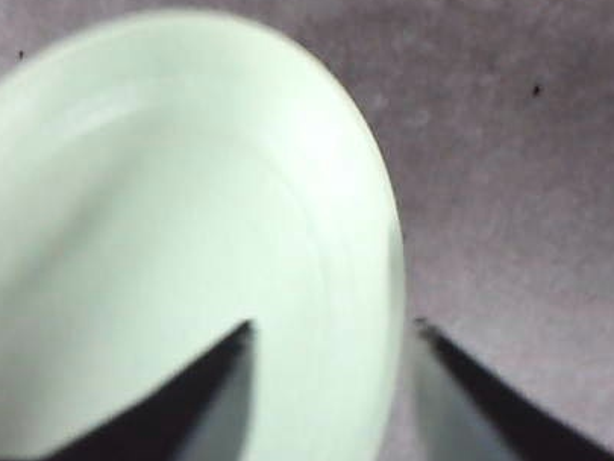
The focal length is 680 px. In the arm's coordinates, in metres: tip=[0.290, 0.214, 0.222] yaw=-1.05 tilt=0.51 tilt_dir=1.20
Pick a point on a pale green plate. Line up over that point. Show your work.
Pale green plate: pixel (170, 178)
Spot straight below the gripper: (480, 266)
Gap right in the image ~ -0.093 m
Gap up in the image ~ 0.036 m
Image right, in the arm's axes = (cos(yaw), sin(yaw)) = (cos(-1.05), sin(-1.05)) = (0.498, -0.867)
Image up, in the arm's axes = (-sin(yaw), cos(yaw)) = (0.867, 0.498)
Move = gap right * image right + gap up * image up = -0.093 * (0.498, -0.867) + 0.036 * (0.867, 0.498) = (-0.015, 0.099) m
Goal = tip + move = (0.290, 0.214) + (-0.015, 0.099) = (0.275, 0.313) m
Length of the move = sqrt((-0.015)**2 + 0.099**2) = 0.100 m
Lined up before moving (within 0.02 m)? 0.100 >= 0.02, so no
